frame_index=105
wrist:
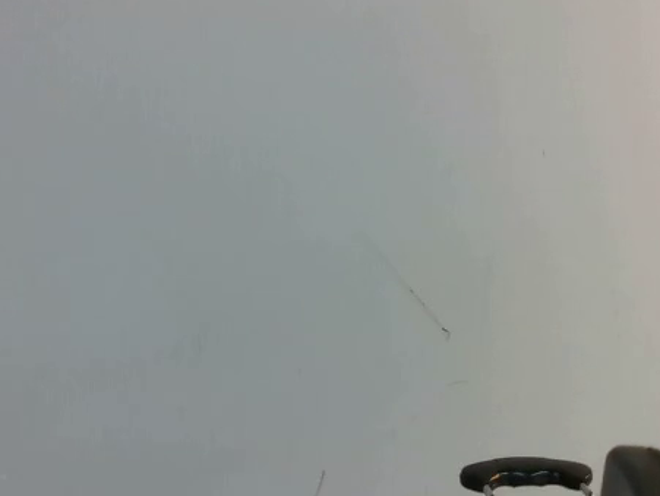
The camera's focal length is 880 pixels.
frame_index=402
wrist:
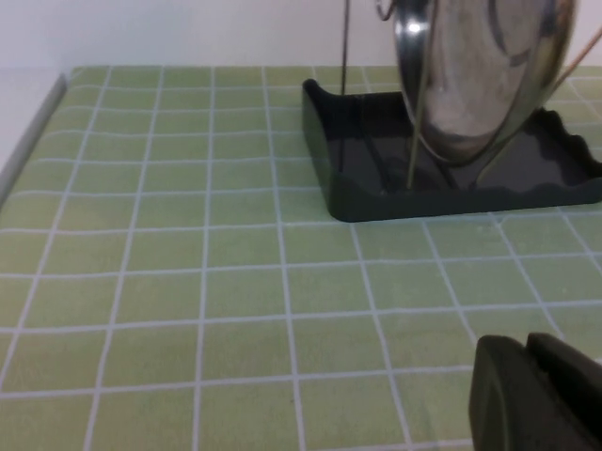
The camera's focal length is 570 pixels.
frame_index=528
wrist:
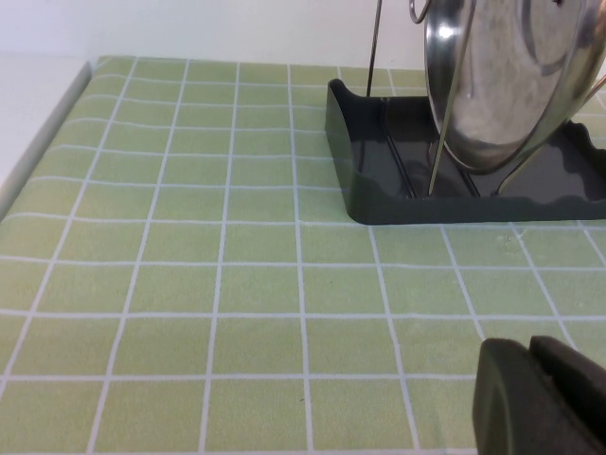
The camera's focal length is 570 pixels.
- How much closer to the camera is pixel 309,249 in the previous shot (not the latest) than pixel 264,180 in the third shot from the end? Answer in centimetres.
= 18.8
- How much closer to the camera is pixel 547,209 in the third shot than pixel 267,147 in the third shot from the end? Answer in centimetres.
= 15.3
